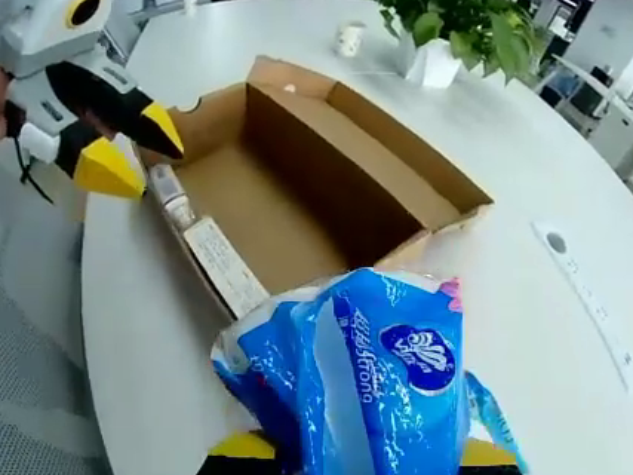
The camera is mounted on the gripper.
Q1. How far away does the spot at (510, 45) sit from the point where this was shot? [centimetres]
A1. Depth: 42.5 cm.

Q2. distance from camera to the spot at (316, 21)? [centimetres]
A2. It's about 88.2 cm away.

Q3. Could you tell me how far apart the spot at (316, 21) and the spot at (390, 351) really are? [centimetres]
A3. They're about 111.6 cm apart.

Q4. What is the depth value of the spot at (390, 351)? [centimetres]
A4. The camera is 6.8 cm from the spot at (390, 351).

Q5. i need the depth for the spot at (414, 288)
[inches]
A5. 3.3 in, roughly.

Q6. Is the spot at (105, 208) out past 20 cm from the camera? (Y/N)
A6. Y.

